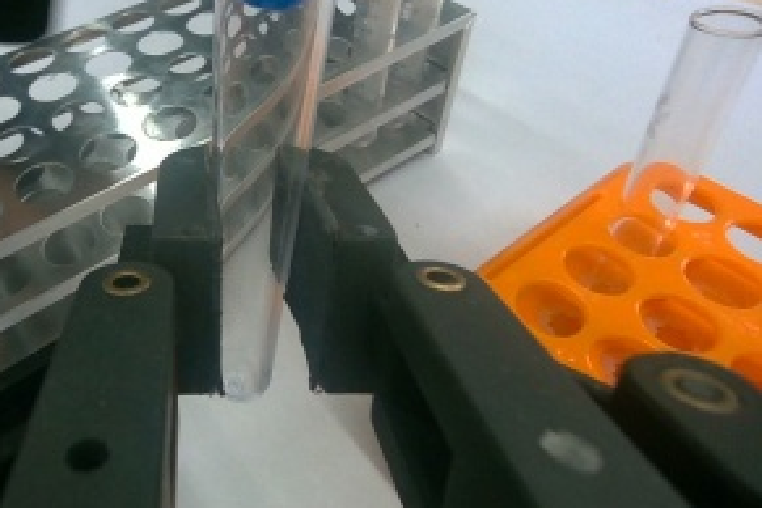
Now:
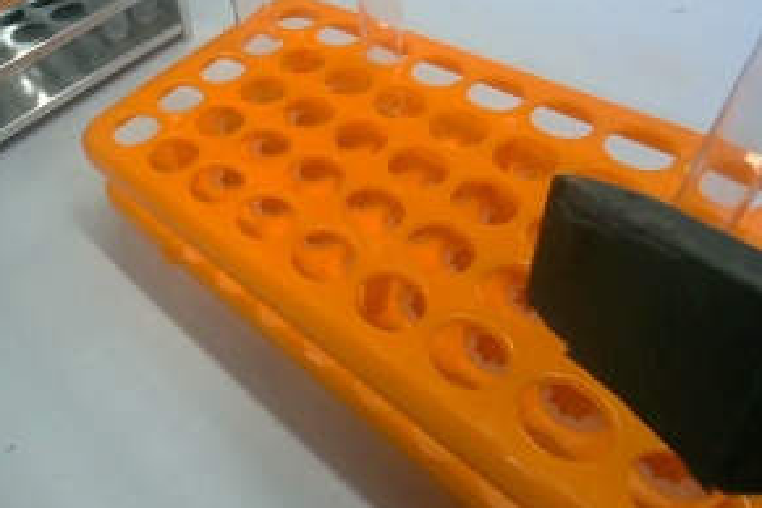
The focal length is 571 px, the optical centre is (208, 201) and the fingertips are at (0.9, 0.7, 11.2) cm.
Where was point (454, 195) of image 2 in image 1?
out of view
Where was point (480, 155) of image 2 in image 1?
out of view
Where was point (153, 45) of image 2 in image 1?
[400, 159]
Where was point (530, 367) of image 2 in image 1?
out of view
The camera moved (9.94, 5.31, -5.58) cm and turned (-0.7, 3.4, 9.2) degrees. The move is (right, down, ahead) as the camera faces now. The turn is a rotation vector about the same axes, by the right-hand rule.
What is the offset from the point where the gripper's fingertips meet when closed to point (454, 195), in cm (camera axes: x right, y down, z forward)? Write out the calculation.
Same point in image 1: out of view, so can't triangulate
Depth ≈ 16.8 cm
Right of the camera = (x − centre x) × depth / focal length = (454 − 208) × 16.8 / 571 = 7.2 cm
Down from the camera = (y − centre y) × depth / focal length = (195 − 201) × 16.8 / 571 = -0.2 cm
Offset = (right, down, depth) − fingertips = (7.2, -0.2, 16.8) − (0.9, 0.7, 11.2) = (6.3, -0.9, 5.6) cm
Would the fingertips close on that exact spot? no
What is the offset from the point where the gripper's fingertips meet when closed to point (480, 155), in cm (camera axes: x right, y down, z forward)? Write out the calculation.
Same point in image 1: out of view, so can't triangulate
Depth ≈ 17.5 cm
Right of the camera = (x − centre x) × depth / focal length = (480 − 208) × 17.5 / 571 = 8.3 cm
Down from the camera = (y − centre y) × depth / focal length = (155 − 201) × 17.5 / 571 = -1.4 cm
Offset = (right, down, depth) − fingertips = (8.3, -1.4, 17.5) − (0.9, 0.7, 11.2) = (7.4, -2.1, 6.3) cm
Would the fingertips close on that exact spot? no
